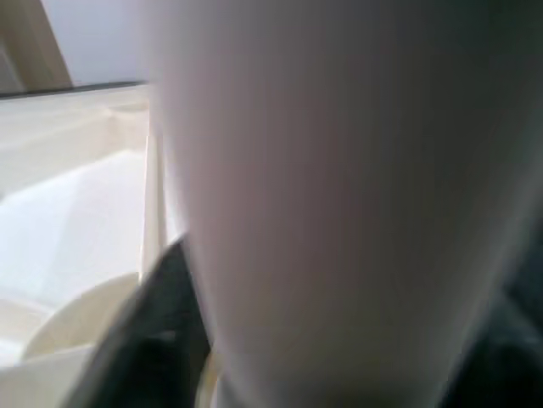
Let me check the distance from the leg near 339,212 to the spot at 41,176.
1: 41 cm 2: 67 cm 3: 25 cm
3
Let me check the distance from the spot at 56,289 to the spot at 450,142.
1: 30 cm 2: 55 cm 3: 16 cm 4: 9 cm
3
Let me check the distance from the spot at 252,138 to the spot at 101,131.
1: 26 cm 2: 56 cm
1
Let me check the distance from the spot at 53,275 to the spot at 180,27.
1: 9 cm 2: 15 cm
2
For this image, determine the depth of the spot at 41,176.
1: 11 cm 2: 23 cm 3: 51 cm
2
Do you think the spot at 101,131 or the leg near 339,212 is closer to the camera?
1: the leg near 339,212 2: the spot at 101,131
1
